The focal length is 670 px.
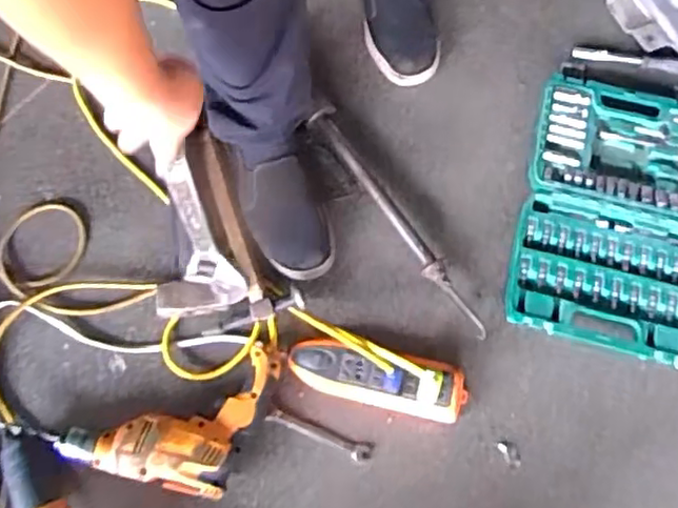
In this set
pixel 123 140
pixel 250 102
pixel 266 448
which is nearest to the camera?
pixel 123 140

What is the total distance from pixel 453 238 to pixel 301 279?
0.740 ft

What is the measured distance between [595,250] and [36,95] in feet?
2.878

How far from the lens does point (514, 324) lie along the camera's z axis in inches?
36.96

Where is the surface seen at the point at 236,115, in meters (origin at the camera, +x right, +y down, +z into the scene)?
(-0.133, -0.179, 0.831)

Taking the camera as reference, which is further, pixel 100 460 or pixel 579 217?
pixel 579 217

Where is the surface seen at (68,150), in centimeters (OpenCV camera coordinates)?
(-41.9, -16.0, 98.6)

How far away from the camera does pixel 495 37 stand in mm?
1078

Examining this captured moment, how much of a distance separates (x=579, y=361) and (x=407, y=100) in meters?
0.443

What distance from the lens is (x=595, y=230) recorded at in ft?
3.207

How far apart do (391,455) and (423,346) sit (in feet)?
0.491

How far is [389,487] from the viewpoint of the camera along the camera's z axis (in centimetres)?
89.2

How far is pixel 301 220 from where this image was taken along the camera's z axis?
2.975ft

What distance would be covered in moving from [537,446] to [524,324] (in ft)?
0.511

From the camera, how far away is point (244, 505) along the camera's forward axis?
873 mm

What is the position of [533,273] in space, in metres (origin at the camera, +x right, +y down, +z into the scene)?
(0.263, 0.024, 0.952)

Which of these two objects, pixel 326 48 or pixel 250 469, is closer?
pixel 250 469

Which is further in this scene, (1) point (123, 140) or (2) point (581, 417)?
(2) point (581, 417)

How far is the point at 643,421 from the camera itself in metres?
0.939

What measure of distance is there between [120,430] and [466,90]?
70.4 centimetres

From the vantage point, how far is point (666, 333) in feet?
3.080

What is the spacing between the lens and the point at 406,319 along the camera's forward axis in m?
0.948

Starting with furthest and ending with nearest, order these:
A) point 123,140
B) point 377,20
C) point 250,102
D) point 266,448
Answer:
point 377,20 > point 266,448 > point 250,102 > point 123,140
